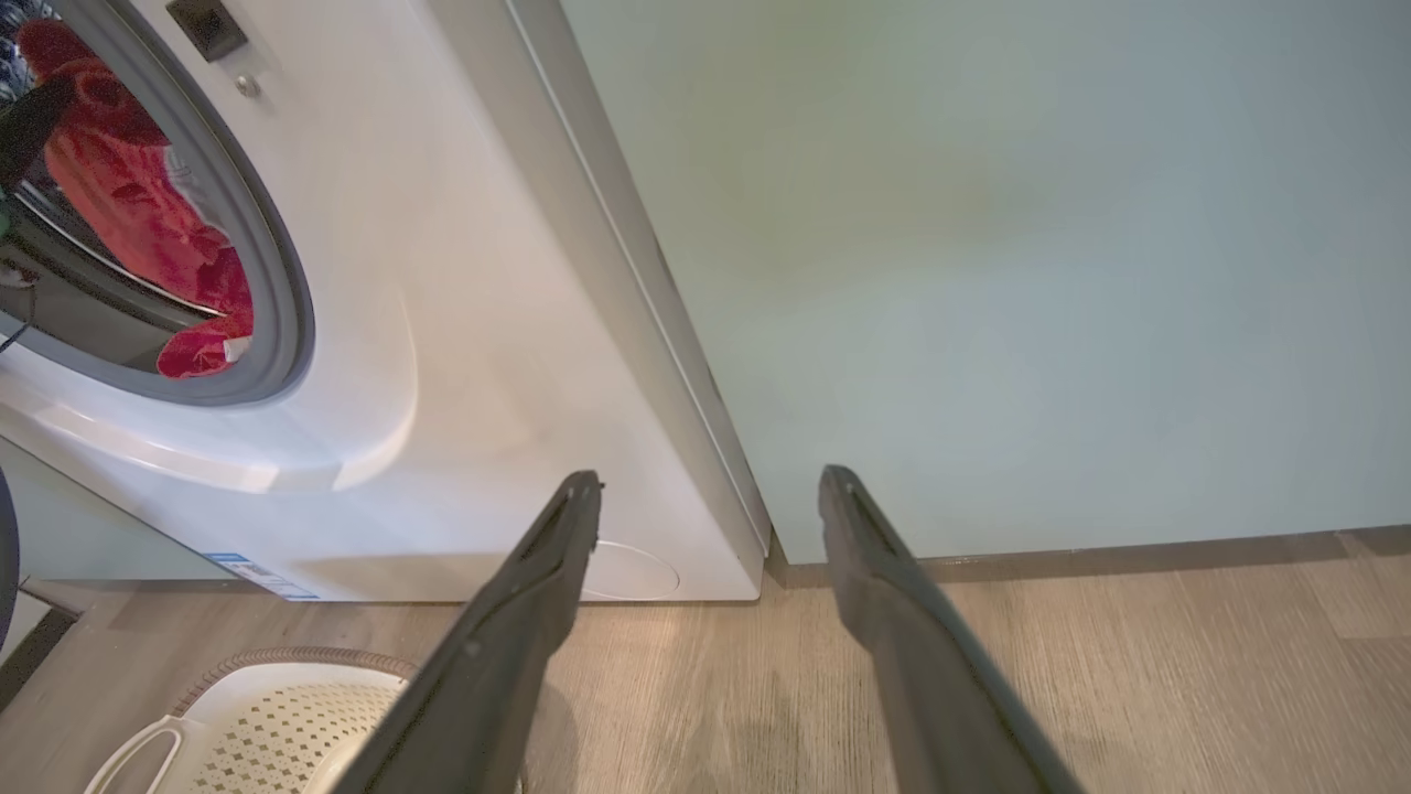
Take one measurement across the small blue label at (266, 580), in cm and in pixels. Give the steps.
Physical size: about 12.0 cm
Endpoints: (214, 552), (306, 601)
Size in pixels = sqrt((306 - 214)^2 + (601 - 552)^2) = 104 px
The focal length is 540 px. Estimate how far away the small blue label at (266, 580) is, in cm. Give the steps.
Distance from the camera = focal length * physical size / size in pixels = 540 * 12.0 / 104 = 62.3 cm
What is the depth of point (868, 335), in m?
0.238
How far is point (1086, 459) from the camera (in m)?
0.282
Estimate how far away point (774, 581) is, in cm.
48.6
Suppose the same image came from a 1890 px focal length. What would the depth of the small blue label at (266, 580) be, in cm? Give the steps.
Distance from the camera = focal length * physical size / size in pixels = 1890 * 12.0 / 104 = 218.1 cm
